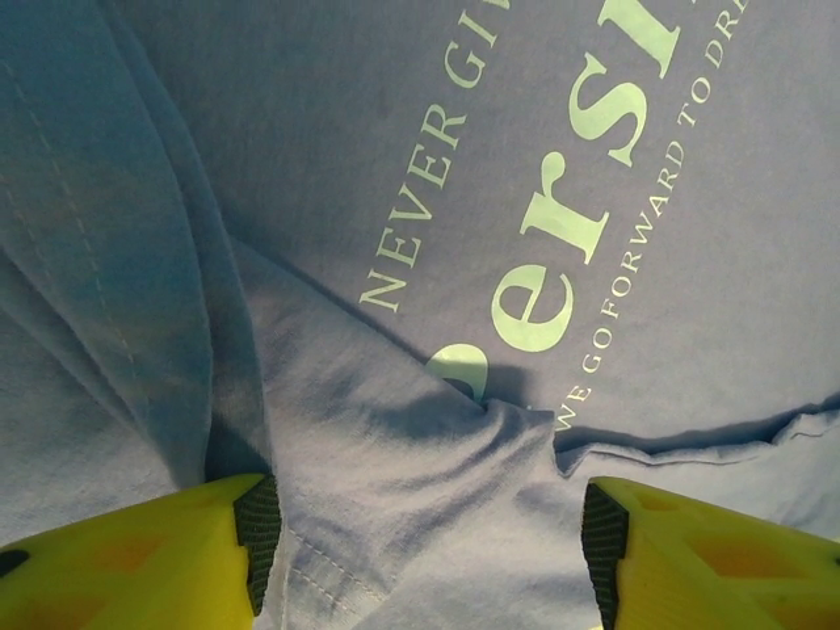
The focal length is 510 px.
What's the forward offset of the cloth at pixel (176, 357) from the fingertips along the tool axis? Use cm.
0.8 cm.
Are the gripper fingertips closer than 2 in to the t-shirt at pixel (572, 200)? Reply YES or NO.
NO.
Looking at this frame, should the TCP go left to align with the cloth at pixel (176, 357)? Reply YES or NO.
YES.
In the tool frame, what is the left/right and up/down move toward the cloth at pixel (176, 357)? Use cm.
Left: 4.4 cm and up: 2.5 cm.
